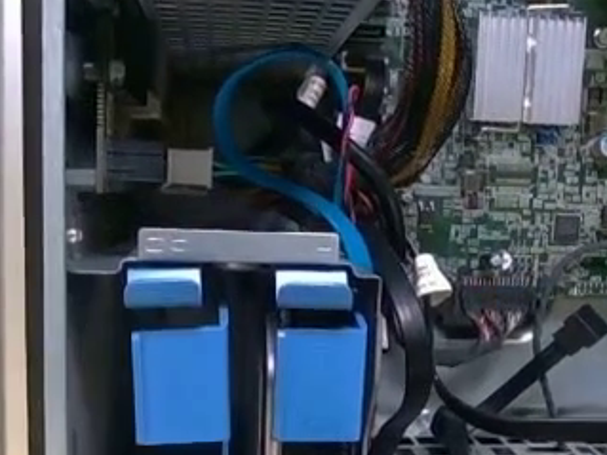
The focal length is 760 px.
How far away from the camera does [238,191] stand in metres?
0.227

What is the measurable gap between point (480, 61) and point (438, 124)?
0.074m

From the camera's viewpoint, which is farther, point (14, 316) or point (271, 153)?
point (14, 316)

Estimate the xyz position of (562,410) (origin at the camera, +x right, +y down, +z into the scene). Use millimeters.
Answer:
(116, 82, 333)

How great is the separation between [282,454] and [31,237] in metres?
0.075

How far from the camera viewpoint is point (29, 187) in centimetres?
14.6

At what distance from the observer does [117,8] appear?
0.173m

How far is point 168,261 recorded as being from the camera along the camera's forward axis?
164 millimetres

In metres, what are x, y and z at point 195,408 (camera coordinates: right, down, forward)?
(-0.024, 0.040, 0.164)

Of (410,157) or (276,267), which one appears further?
(410,157)

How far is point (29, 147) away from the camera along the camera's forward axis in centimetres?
14.6

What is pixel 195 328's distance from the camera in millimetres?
164

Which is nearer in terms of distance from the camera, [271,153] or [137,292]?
[137,292]

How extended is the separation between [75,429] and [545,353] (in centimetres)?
19.2

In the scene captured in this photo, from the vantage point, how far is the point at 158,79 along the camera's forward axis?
20.6 cm

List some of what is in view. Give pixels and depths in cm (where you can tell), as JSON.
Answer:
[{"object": "disk", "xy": [324, 356], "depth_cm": 16.7}, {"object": "blue cable", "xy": [225, 122]}]

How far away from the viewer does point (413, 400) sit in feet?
0.681

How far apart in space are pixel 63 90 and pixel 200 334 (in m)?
0.058
